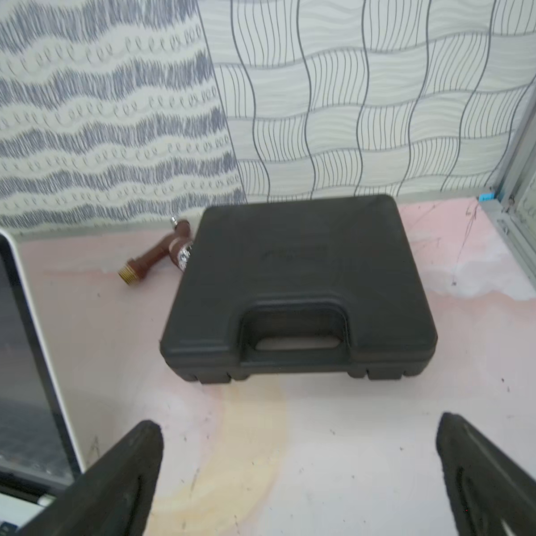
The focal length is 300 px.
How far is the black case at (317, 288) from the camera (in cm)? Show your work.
True span ≈ 22.0 cm
Endpoints: (176, 292), (422, 286)
Span in the image = √((422 - 176)² + (292 - 286)²) = 246 px
Depth = focal length × true span / span in the image = 300 × 22.0 / 246 = 26.8 cm
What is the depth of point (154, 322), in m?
0.337
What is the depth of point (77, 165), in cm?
41.3
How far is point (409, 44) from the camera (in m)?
0.336
